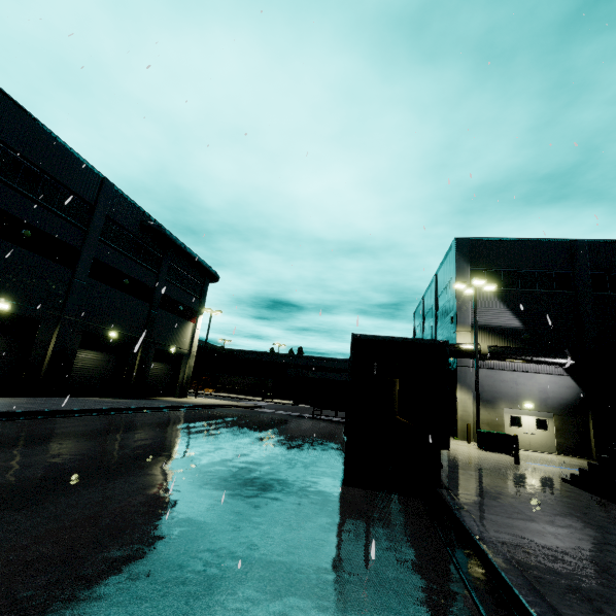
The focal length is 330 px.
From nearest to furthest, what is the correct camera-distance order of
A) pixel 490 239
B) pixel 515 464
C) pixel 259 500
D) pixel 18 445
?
pixel 259 500, pixel 18 445, pixel 515 464, pixel 490 239

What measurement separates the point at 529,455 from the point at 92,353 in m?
29.0

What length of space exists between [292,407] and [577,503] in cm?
3996

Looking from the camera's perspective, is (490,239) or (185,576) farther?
(490,239)

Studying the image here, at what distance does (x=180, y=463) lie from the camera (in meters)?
9.13

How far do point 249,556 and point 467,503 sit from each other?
5.24 metres

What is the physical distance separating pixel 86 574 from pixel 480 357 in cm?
2317

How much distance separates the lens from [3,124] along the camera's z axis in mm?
16721

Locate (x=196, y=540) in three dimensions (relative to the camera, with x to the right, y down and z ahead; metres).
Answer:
(-1.63, 3.38, 4.85)

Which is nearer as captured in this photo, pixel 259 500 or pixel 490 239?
pixel 259 500

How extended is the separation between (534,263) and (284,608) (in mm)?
27873

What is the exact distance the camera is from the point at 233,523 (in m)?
5.56

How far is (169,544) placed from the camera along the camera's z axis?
183 inches

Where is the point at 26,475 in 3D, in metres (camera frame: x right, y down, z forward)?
(-5.75, 3.42, 6.77)

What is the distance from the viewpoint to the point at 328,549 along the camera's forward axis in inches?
198

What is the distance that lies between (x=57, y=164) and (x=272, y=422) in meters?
21.0

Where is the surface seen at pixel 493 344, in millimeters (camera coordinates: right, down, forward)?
(13263, 2615, 23580)

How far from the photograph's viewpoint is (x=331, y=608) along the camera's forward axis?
366cm

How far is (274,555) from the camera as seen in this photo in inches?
183

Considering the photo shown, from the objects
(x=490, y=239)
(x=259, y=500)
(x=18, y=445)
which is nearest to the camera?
(x=259, y=500)

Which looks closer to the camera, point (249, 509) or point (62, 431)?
point (249, 509)

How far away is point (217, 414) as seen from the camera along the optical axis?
24025 mm

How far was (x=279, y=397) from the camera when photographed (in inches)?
2777
